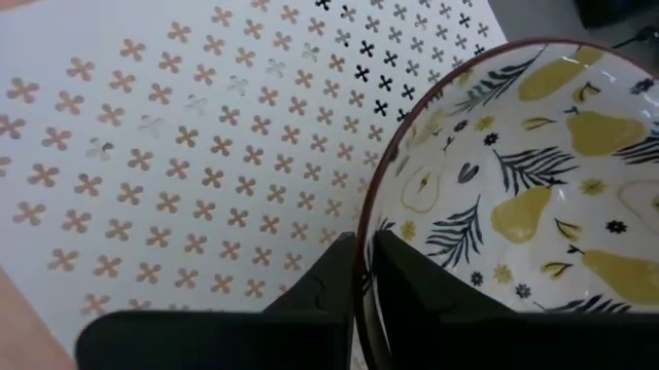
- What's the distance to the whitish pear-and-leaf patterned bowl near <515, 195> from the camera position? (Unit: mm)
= 149
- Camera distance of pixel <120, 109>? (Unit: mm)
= 105
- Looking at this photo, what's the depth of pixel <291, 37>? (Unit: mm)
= 127
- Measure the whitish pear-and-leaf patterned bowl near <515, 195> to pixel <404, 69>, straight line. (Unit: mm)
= 75
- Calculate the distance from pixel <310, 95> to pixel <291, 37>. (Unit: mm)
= 23
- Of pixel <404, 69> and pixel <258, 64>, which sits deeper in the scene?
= pixel <404, 69>
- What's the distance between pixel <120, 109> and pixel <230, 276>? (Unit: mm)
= 64
